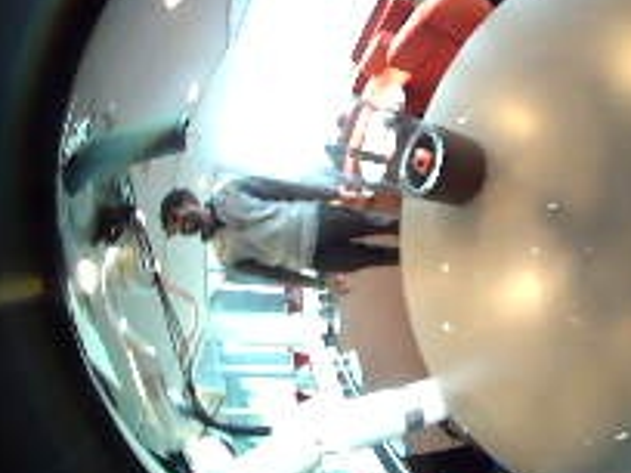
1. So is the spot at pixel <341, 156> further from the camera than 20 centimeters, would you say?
yep
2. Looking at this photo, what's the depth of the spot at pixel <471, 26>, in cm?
77.0 centimeters
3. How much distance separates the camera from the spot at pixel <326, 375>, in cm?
412.4 centimeters
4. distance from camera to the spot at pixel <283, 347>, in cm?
491.9 centimeters
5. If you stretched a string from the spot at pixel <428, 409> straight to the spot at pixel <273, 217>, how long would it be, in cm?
103.8 centimeters
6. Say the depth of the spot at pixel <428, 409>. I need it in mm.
376 millimeters
